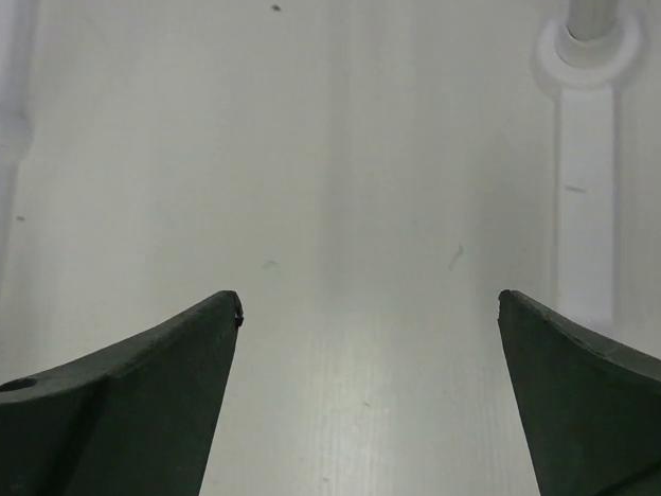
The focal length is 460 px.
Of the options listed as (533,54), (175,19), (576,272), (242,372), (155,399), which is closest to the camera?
(155,399)

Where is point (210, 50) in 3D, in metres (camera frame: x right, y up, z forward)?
(-0.100, 0.165, 0.392)

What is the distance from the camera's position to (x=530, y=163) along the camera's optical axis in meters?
0.281

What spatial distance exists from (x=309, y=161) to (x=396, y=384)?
0.556 feet

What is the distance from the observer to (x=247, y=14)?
1.258 feet

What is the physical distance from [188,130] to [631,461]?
0.381m

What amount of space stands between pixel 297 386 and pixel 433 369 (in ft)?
0.315

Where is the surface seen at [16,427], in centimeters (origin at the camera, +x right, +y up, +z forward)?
(-3.9, -2.3, 6.1)

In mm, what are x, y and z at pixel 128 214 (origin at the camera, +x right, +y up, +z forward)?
(-167, 28, 397)

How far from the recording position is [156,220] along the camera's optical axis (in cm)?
38.5

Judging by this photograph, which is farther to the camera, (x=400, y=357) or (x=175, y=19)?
(x=175, y=19)

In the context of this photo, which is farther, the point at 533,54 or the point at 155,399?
the point at 533,54

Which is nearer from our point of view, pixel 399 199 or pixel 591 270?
pixel 591 270

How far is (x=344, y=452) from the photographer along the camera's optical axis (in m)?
0.300

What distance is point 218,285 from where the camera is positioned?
357mm

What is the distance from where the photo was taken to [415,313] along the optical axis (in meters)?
0.295

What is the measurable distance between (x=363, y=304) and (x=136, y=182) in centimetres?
22.6

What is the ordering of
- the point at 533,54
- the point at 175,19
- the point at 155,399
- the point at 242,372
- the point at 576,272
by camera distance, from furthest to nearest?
the point at 175,19 > the point at 242,372 > the point at 533,54 > the point at 576,272 > the point at 155,399

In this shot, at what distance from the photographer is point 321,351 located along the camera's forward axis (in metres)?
0.316

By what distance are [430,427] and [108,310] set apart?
0.273 metres

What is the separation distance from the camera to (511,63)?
0.296 m

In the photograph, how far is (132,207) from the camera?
396 mm

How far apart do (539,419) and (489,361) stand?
17.2 centimetres
